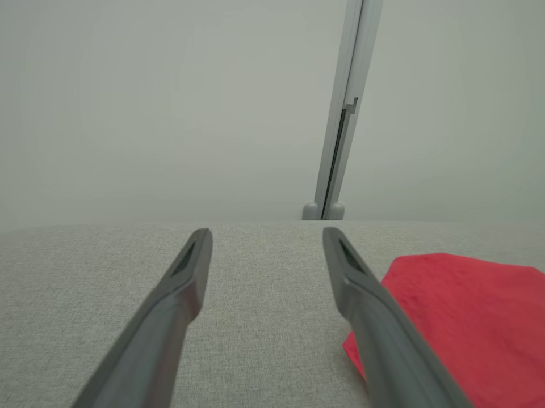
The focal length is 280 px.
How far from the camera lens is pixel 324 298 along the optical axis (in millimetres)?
255

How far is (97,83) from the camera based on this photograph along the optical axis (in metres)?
0.562

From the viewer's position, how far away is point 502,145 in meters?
0.714

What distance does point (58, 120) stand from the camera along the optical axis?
1.924 feet

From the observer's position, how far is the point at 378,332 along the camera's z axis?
6.4 cm

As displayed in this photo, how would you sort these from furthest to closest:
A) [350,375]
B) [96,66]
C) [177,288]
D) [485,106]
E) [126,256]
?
[485,106] > [96,66] > [126,256] > [350,375] > [177,288]

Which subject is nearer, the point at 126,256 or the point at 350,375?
the point at 350,375

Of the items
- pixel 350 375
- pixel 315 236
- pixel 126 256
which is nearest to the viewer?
pixel 350 375

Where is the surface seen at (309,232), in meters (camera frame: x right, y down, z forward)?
(0.049, 0.038, 0.375)

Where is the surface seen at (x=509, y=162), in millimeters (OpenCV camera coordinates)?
(641, -112, 740)

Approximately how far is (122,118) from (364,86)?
0.527 meters

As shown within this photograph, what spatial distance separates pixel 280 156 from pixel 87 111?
42.5 cm

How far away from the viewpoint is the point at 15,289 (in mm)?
251

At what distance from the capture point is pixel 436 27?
57.3 cm

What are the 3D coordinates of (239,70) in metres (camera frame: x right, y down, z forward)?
(-0.068, -0.274, 0.581)

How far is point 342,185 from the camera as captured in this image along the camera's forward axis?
73.0 cm

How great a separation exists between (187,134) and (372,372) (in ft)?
2.090

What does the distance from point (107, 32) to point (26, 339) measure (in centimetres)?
54.8

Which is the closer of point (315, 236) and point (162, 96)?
point (315, 236)

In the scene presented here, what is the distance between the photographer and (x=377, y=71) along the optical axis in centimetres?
60.6

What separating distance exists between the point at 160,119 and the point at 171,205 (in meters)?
0.214

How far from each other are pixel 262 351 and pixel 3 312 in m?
0.225

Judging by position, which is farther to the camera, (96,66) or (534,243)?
(96,66)
